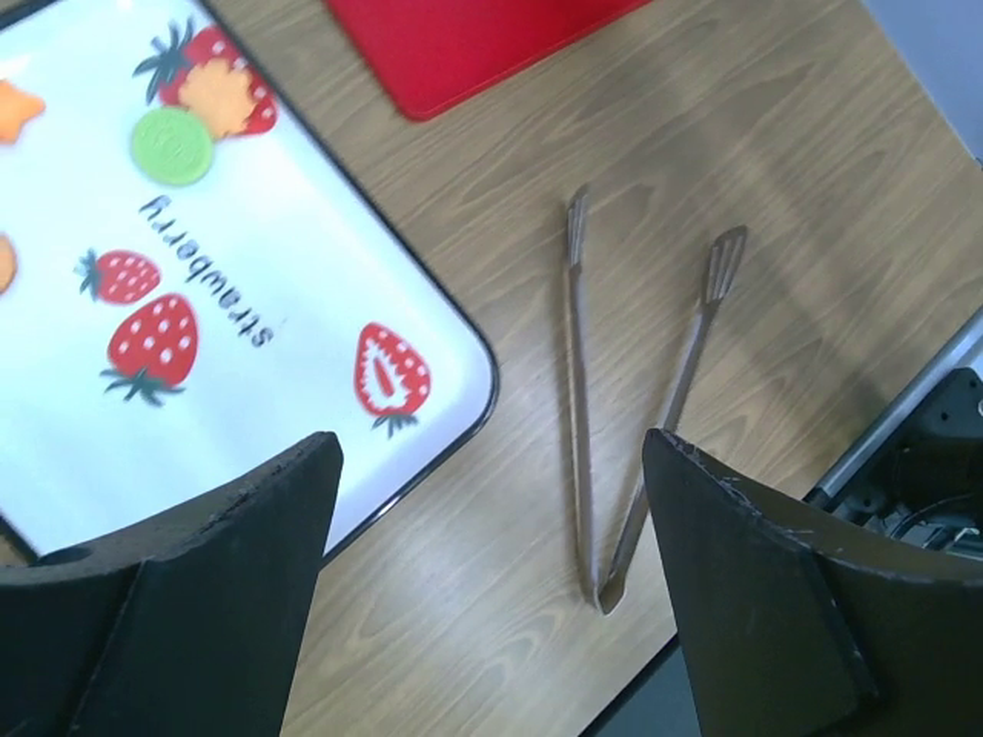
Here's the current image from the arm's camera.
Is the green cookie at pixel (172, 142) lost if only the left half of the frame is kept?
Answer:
no
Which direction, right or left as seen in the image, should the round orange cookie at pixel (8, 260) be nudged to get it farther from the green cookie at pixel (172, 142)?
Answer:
left
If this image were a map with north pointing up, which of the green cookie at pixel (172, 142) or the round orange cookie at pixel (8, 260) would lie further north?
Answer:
the green cookie
